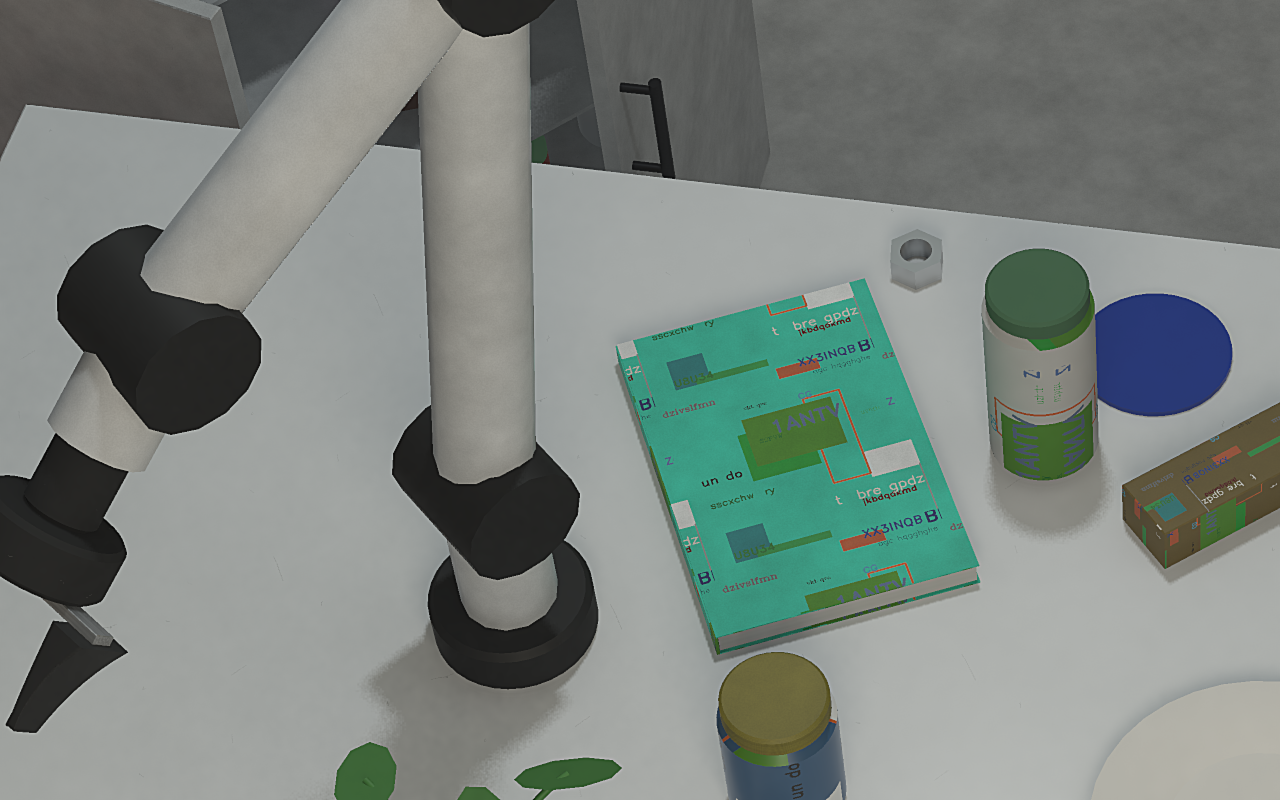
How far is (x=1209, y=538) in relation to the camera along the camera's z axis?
7.735ft

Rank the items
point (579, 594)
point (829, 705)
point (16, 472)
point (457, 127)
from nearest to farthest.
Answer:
point (457, 127) → point (829, 705) → point (579, 594) → point (16, 472)

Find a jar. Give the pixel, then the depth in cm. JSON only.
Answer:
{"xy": [780, 731], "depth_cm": 219.0}

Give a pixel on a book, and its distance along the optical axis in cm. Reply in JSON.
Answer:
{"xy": [795, 466], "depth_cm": 241.4}

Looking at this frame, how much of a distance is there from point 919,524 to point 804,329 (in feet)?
0.57

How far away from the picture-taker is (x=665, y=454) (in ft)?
7.97

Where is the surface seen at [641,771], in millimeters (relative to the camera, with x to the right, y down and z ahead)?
(1, 217, 2305)

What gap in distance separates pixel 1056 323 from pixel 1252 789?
0.29 meters

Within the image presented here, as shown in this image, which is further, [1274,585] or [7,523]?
[1274,585]

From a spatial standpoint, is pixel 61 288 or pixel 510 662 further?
pixel 510 662

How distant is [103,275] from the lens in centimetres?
204.3

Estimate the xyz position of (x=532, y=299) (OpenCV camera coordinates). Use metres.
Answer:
(-0.059, -0.055, 2.167)

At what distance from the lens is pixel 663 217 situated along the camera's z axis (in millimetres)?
2579

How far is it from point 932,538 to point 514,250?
0.39m

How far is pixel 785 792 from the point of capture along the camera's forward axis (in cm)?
222.0

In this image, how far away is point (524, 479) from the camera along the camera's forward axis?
2.23 meters

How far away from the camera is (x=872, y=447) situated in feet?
7.93

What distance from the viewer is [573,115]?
11.965ft

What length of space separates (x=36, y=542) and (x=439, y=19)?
1.137 feet
